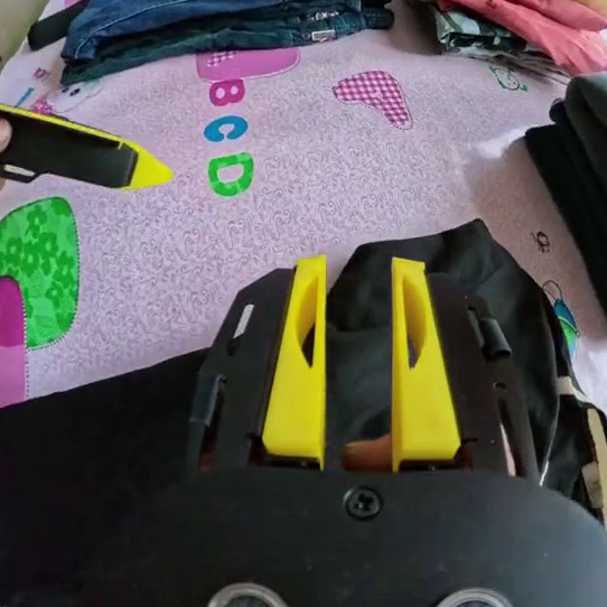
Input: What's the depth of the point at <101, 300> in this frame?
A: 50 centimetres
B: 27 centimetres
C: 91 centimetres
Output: B
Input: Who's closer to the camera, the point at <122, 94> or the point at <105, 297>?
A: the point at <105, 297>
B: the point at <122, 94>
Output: A
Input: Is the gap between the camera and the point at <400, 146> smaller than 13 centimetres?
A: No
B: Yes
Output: A
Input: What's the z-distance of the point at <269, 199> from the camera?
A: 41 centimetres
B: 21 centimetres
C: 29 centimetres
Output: C
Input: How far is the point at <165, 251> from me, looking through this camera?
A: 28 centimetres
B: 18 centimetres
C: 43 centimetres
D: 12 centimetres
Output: A
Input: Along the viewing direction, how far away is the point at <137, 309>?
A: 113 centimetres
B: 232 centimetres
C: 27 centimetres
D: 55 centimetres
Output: C
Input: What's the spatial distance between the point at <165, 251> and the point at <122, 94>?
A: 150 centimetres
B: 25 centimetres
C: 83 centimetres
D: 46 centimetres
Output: B
